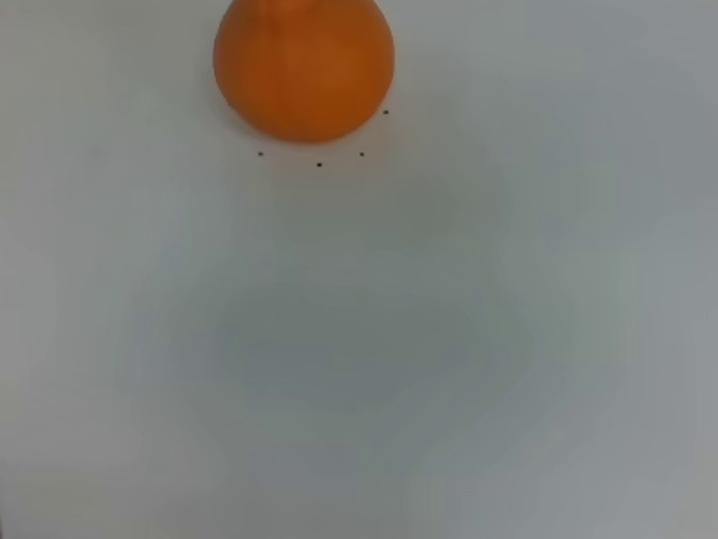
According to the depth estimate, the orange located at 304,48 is 18 inches from the camera.
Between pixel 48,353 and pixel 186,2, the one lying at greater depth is pixel 186,2.
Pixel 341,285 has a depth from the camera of 18 inches.
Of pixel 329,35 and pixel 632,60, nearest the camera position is pixel 329,35.
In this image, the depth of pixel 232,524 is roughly 15 inches.
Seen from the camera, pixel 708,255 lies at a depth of 18 inches.
